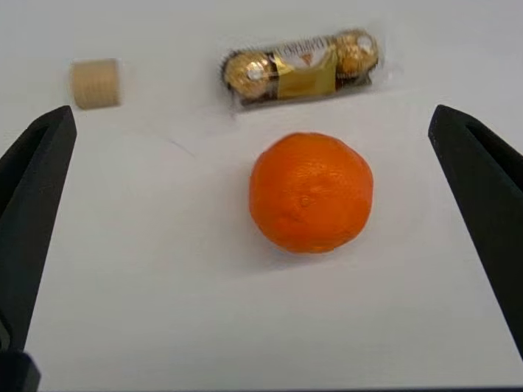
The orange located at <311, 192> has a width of 7.1 centimetres.
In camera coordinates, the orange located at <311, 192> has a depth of 25.9 centimetres.
